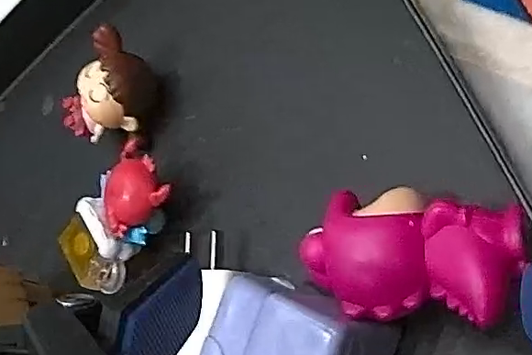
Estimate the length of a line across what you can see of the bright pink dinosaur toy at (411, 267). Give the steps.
True span ≈ 3.5 cm
Edges: (408, 313), (417, 193)
Span in the image = sqrt((417 - 408)^2 + (313 - 193)^2) = 120 px
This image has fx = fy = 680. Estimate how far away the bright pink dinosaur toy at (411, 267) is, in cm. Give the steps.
Distance from the camera = focal length * true span / span in the image = 680 * 3.5 / 120 = 19.8 cm
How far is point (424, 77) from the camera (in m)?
0.230
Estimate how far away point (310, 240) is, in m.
0.197
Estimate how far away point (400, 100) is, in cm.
23.1
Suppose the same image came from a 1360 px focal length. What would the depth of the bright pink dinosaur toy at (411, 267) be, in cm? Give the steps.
Distance from the camera = focal length * true span / span in the image = 1360 * 3.5 / 120 = 39.7 cm
